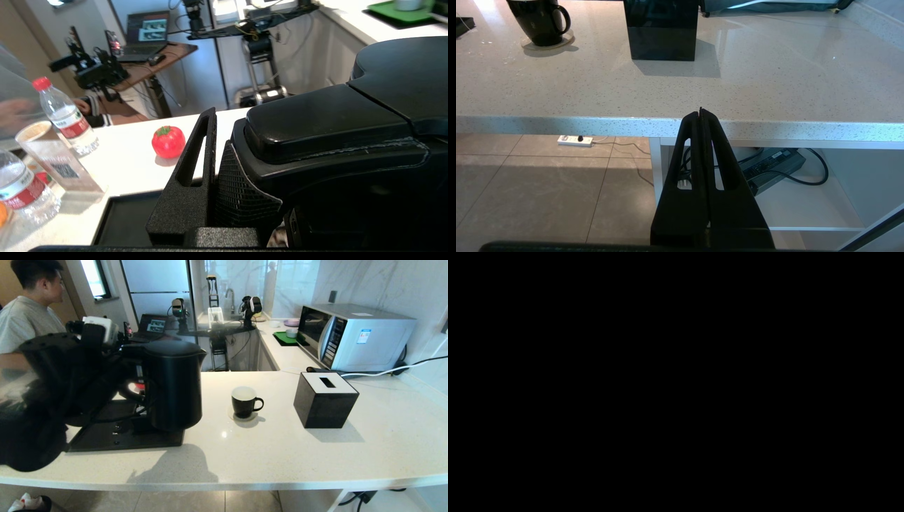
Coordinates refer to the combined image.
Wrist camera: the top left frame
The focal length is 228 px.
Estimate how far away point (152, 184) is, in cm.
48.6
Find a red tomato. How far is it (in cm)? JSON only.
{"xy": [168, 141], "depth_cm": 50.7}
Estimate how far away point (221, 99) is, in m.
1.999
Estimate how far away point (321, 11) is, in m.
1.251
